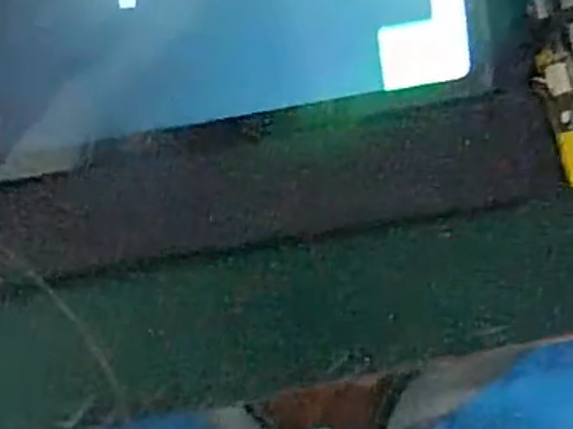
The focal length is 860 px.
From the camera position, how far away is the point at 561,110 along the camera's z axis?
332 mm

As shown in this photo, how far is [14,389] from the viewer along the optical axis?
31.6 cm

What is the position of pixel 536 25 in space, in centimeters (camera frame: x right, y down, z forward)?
(9.8, -7.3, 33.3)

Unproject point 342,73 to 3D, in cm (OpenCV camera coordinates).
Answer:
(2.0, -5.0, 30.6)

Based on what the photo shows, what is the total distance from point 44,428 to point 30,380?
1.9cm

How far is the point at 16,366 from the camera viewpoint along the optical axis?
12.36 inches

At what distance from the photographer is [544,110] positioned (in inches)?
13.11

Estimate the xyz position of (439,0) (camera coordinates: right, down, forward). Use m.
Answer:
(0.054, -0.074, 0.301)

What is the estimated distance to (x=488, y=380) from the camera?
515mm

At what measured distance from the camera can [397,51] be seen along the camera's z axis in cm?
30.4

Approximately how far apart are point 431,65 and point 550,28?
60mm

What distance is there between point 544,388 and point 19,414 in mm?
337

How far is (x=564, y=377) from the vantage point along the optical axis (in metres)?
0.54

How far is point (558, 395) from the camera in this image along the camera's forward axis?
1.738ft

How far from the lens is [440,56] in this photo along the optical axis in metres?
0.31
